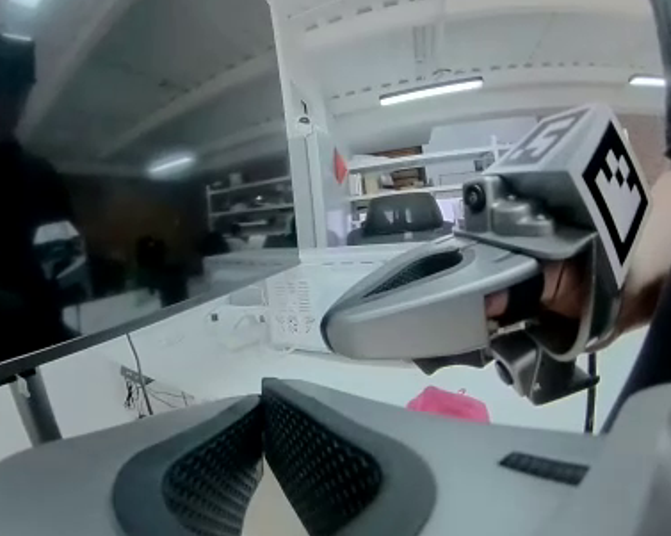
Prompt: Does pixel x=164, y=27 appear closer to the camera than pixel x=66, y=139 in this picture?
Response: Nope

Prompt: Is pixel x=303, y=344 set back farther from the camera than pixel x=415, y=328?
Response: Yep

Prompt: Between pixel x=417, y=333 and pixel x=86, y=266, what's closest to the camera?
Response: pixel x=417, y=333

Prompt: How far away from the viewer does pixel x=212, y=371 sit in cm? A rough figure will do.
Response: 60

